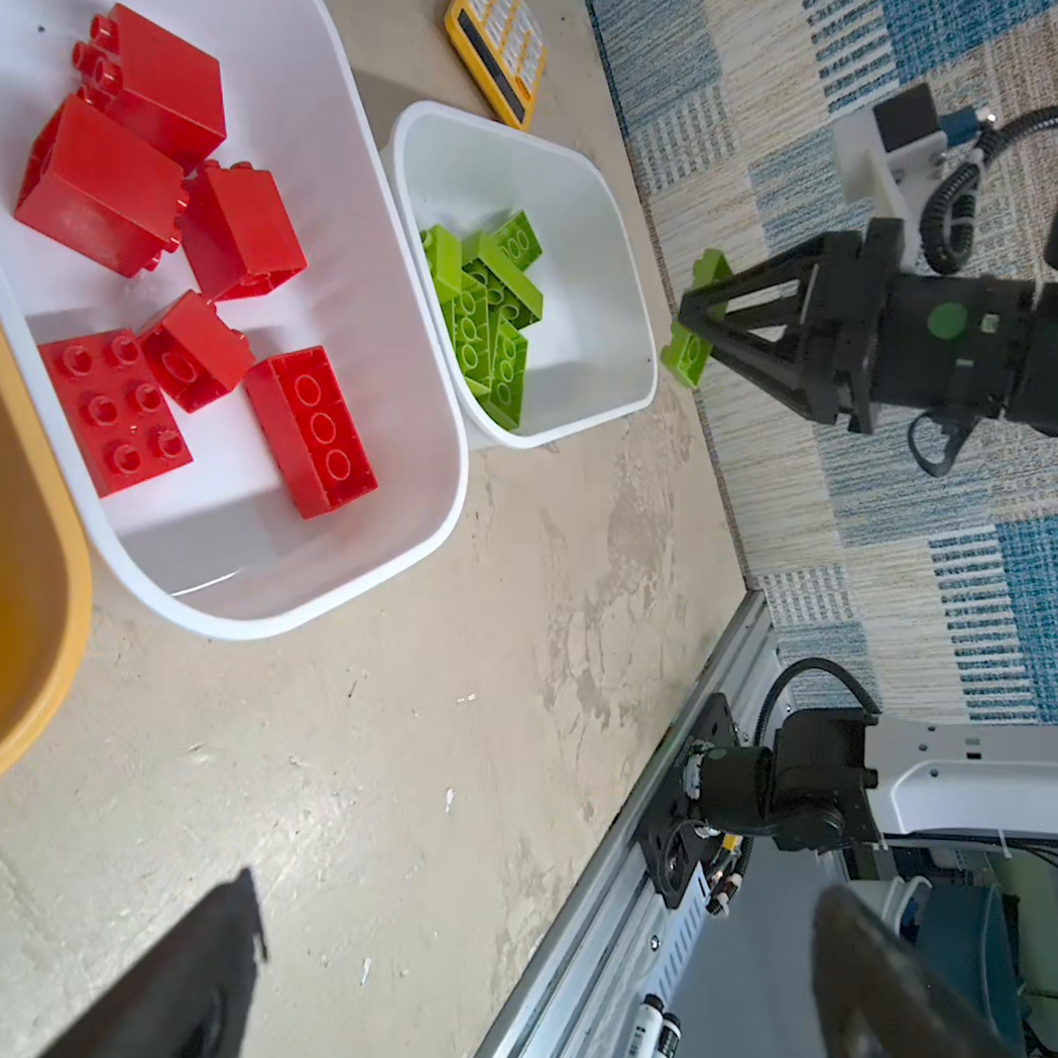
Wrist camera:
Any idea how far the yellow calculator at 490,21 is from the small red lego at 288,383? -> Approx. 0.359 meters.
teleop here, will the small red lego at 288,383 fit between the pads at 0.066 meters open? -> Yes.
